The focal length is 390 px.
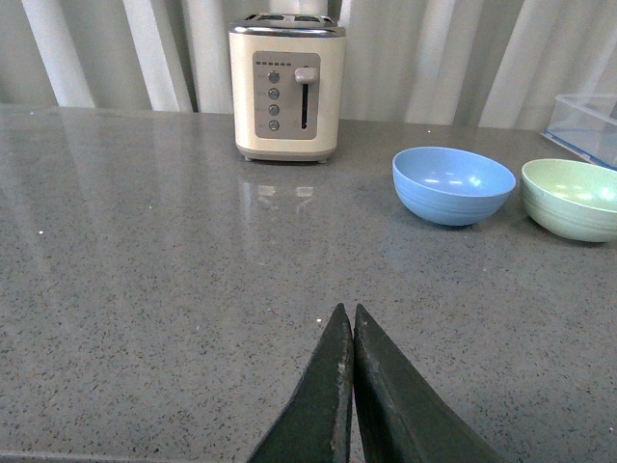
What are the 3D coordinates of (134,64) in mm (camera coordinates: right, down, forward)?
(-342, -340, 751)

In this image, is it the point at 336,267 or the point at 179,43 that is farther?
the point at 179,43

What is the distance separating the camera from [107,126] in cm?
68.7

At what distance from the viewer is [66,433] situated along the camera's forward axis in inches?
8.73

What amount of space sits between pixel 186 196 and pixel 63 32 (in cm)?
51.0

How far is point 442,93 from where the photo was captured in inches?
29.43

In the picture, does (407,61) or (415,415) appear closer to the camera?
(415,415)

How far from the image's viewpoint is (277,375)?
260 mm

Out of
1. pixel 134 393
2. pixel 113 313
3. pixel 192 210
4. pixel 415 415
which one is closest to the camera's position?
pixel 415 415

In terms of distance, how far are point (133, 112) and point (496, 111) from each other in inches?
28.71

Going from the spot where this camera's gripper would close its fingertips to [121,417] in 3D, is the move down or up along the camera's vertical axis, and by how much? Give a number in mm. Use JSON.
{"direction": "down", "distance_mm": 88}

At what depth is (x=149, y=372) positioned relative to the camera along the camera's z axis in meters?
0.258

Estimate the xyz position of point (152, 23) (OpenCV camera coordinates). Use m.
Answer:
(-0.277, -0.381, 0.680)

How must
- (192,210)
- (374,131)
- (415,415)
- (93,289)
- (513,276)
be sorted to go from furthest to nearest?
(374,131), (192,210), (513,276), (93,289), (415,415)

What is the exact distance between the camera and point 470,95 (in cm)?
77.5

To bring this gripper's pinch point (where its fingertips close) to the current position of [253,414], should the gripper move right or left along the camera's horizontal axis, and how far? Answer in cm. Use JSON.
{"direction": "left", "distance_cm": 4.3}

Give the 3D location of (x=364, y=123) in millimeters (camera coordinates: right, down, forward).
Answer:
(112, -224, 763)

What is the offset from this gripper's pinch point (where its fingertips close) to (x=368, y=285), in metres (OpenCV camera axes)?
(0.045, 0.022, 0.242)

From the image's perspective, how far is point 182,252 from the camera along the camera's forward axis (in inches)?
14.77

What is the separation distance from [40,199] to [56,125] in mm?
305

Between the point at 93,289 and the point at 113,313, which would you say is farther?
the point at 93,289

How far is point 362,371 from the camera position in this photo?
0.081 metres

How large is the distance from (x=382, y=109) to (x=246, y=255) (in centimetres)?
53.4

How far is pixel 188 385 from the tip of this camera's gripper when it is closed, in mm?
189

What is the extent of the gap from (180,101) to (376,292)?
618mm

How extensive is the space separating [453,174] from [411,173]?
57mm

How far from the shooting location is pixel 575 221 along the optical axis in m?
0.385
